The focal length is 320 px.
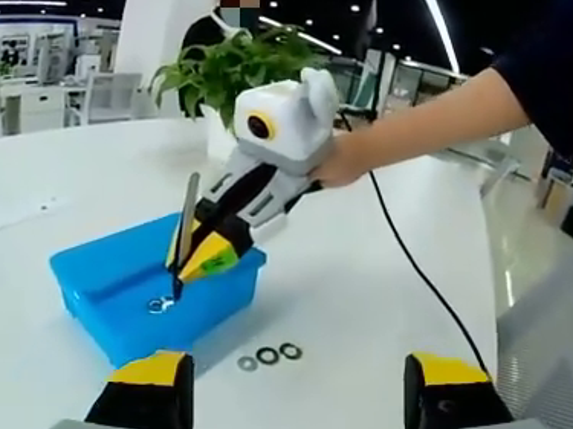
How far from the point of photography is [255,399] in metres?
0.205

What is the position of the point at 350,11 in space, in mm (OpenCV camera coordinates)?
(1000, -3248, 4353)

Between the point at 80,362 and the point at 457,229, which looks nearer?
the point at 80,362

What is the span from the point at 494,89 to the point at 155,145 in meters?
0.772

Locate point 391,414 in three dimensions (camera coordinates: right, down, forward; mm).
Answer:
(80, 154, 204)

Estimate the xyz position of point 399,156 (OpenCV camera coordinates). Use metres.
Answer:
(0.114, -0.059, 0.309)

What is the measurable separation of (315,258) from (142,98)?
9.044ft

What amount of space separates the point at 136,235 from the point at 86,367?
14.3 cm

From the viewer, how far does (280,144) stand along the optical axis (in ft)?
0.834

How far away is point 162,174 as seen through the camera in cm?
59.8

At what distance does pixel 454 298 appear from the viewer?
0.370 meters

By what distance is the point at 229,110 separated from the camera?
627 mm

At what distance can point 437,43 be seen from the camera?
4.474m

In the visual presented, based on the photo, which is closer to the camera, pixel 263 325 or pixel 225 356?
pixel 225 356

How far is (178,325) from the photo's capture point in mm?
219

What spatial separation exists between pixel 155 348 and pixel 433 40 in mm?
5824

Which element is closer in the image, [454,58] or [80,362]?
[80,362]

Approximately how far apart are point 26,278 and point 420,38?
19.129ft

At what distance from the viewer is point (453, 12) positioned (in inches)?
135.39

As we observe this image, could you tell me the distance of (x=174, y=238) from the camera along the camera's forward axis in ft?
0.837

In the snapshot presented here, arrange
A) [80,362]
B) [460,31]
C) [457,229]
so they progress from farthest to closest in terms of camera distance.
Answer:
[460,31]
[457,229]
[80,362]

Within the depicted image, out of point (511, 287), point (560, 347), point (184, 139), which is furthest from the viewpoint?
point (511, 287)

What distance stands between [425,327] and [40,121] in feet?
9.002
